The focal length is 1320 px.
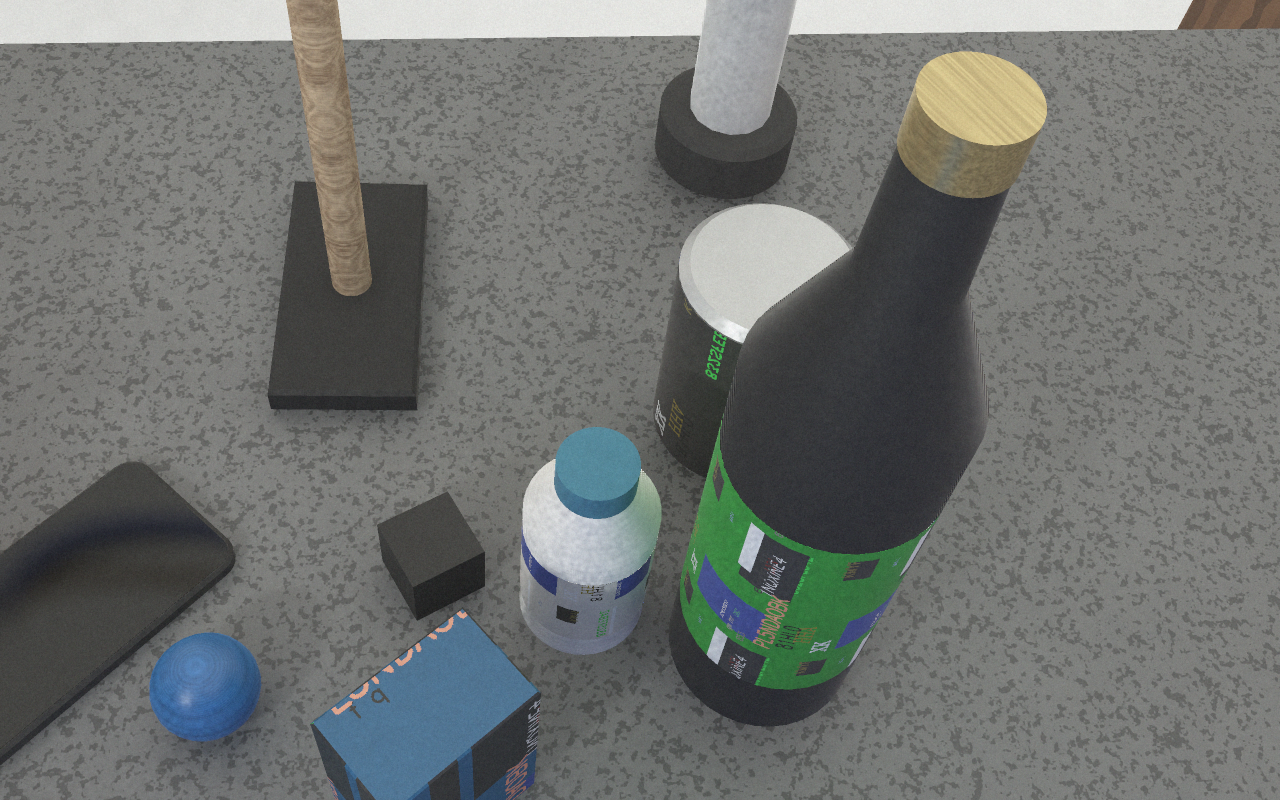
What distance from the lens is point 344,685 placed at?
0.519m

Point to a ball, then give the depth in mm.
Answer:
(205,687), 475 mm

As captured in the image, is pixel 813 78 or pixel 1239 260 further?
pixel 813 78

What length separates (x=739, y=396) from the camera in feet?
1.270

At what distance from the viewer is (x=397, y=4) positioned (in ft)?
6.127

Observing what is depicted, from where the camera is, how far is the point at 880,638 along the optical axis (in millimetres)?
551

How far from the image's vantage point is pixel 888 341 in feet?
1.131

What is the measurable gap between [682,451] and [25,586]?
27.2 centimetres

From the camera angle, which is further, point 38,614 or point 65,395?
point 65,395

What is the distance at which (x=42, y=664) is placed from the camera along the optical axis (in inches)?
19.85

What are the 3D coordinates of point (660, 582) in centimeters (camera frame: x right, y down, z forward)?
(0.9, 7.7, 55.6)

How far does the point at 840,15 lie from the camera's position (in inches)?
76.44

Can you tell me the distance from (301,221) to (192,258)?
55 mm

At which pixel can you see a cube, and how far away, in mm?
(432, 555), 519 mm

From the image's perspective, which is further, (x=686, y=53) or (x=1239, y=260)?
(x=686, y=53)

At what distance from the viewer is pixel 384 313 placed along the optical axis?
0.602 meters

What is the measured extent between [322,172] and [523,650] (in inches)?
8.33

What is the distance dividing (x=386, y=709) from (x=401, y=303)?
0.238 metres

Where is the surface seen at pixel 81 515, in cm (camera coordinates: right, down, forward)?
(-22.9, 4.7, 54.0)
